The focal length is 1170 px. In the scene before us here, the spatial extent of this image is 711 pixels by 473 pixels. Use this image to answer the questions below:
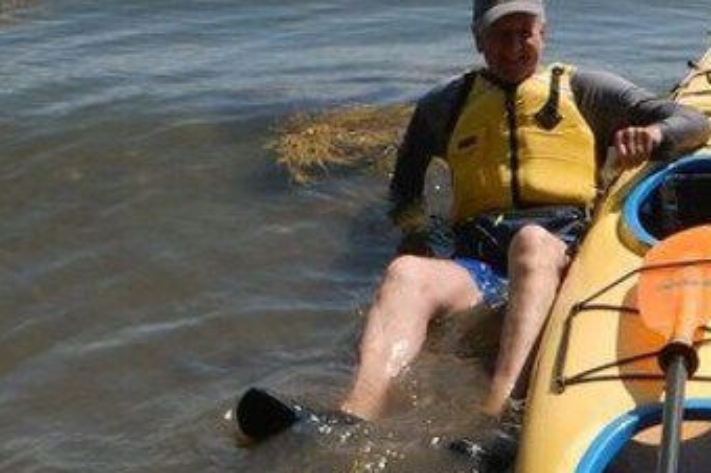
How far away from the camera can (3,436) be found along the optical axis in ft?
16.0

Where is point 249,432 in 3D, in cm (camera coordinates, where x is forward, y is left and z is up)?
(450, 39, -74)

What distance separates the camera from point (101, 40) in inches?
384

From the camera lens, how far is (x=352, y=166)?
737 centimetres

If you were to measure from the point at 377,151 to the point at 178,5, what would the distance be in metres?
4.02

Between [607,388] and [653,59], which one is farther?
[653,59]

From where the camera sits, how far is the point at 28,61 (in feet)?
30.2

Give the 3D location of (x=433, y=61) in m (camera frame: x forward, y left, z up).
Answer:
(9.33, -0.64, 1.40)

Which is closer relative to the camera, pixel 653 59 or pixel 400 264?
pixel 400 264

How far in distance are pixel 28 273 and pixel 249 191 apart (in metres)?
1.46

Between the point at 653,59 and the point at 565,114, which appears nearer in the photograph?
the point at 565,114

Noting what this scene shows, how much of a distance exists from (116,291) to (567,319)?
2.70 metres

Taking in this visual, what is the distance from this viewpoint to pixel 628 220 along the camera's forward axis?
4626 mm

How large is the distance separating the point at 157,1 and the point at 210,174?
13.4 ft

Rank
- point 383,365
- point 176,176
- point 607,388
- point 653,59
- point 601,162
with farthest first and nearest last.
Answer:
1. point 653,59
2. point 176,176
3. point 601,162
4. point 383,365
5. point 607,388

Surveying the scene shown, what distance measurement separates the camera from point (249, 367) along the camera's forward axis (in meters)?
5.31

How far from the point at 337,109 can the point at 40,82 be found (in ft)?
7.23

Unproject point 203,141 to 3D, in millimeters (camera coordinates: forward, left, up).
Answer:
(7802, 977, 623)

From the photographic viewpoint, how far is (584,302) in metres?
4.12

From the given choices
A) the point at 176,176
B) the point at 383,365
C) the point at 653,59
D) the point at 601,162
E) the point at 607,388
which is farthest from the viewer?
the point at 653,59

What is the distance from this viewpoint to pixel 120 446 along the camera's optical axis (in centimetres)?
476

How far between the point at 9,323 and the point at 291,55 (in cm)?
442

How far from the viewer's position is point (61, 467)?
465 centimetres
